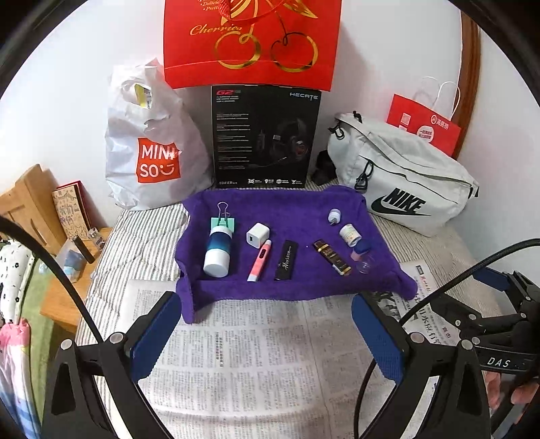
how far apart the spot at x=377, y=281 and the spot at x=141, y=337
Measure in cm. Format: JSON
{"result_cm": 30}
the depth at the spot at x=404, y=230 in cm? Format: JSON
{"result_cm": 41}
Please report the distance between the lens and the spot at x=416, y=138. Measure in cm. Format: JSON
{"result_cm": 34}
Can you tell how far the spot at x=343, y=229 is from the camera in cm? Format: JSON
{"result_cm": 35}
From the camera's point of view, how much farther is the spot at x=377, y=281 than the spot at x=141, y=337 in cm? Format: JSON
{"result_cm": 21}
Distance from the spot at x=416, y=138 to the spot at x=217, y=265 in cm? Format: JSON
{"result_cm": 48}
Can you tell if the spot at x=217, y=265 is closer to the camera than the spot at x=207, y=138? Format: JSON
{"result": true}
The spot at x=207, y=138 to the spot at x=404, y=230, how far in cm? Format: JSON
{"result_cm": 49}
